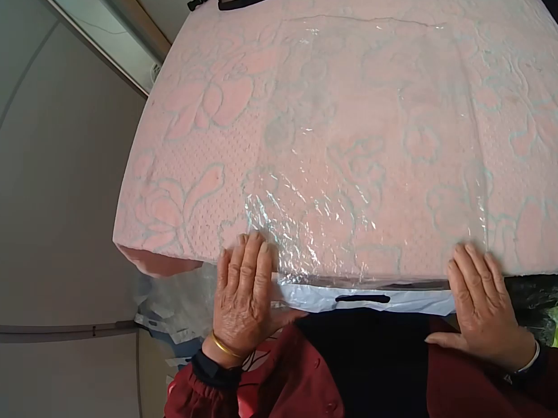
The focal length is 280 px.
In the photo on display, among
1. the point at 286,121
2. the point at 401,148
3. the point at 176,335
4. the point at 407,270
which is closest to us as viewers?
the point at 407,270

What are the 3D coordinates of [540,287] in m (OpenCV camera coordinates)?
(0.729, 0.232, 0.489)

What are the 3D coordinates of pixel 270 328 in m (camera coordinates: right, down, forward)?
(-0.015, 0.159, 0.343)

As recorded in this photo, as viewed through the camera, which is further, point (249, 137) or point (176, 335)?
point (176, 335)

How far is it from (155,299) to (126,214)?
2.677ft

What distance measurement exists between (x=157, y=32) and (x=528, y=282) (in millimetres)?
1494

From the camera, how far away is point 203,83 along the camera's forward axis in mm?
432

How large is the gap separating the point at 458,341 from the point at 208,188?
39.2 cm

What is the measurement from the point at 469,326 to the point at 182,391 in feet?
1.243

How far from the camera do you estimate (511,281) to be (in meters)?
0.543

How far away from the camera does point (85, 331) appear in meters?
0.830

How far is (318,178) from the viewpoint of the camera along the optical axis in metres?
0.342

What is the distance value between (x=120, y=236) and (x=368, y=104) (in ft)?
1.421

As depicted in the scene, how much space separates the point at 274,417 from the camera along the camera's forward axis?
0.815 feet

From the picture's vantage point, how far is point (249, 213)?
353mm

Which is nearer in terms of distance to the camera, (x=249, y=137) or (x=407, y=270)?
(x=407, y=270)

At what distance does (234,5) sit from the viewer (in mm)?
467

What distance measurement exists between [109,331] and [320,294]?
111.0cm

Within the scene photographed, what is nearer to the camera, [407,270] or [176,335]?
[407,270]

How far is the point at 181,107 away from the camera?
431 mm

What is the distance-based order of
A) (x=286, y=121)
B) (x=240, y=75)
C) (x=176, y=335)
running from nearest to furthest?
1. (x=286, y=121)
2. (x=240, y=75)
3. (x=176, y=335)

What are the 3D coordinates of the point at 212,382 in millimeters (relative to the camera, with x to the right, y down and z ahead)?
(-93, 225, 302)

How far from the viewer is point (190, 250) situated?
36.5 centimetres
